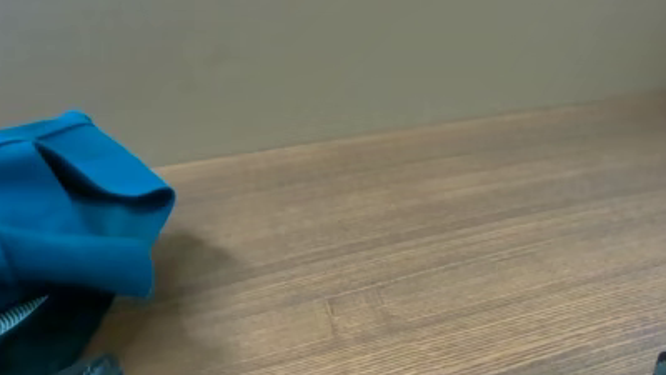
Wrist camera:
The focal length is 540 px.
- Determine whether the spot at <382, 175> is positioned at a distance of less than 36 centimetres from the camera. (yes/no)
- no
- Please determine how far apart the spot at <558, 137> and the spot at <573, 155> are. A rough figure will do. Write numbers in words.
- five centimetres
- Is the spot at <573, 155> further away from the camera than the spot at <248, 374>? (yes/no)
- yes
